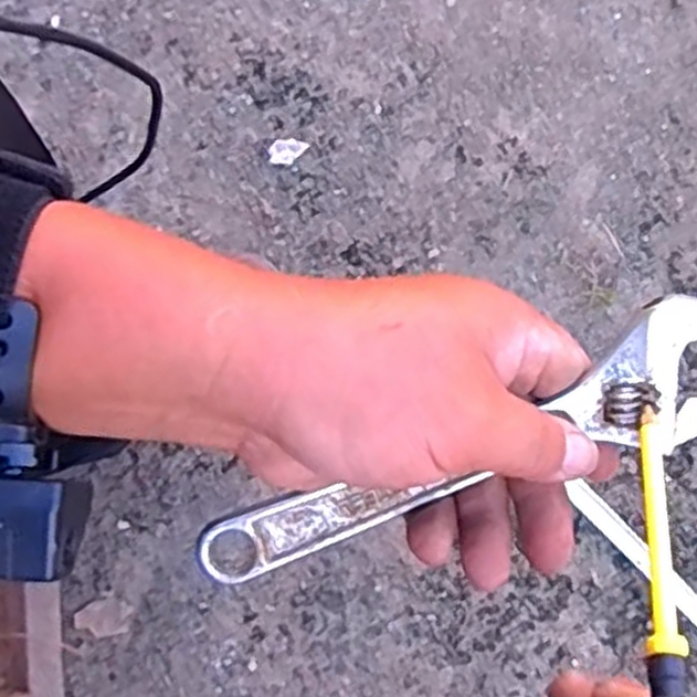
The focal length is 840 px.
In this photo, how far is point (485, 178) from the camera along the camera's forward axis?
0.737 meters

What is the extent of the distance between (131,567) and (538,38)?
0.579 metres

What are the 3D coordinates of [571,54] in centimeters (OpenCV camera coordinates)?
(20.1, -26.6, 72.8)

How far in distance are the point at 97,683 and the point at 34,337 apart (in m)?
0.585

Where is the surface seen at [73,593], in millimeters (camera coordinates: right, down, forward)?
(-223, 202, 752)

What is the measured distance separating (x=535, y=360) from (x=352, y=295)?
0.214ft

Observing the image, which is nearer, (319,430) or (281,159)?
(319,430)

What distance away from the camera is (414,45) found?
0.748m

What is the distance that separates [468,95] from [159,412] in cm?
56.4

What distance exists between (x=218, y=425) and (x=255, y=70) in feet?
1.889

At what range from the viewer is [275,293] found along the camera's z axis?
25.2 cm

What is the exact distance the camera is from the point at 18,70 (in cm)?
79.3

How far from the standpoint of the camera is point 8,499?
0.258 meters

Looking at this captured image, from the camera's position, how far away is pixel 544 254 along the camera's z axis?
2.392 feet

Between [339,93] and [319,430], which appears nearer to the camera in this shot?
[319,430]

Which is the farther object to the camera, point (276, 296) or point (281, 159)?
point (281, 159)

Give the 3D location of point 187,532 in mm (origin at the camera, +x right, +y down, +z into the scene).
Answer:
(-132, 155, 750)

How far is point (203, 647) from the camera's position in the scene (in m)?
0.739

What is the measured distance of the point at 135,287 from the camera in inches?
9.54

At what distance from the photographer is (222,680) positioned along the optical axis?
2.422 ft

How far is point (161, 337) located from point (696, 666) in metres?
0.630
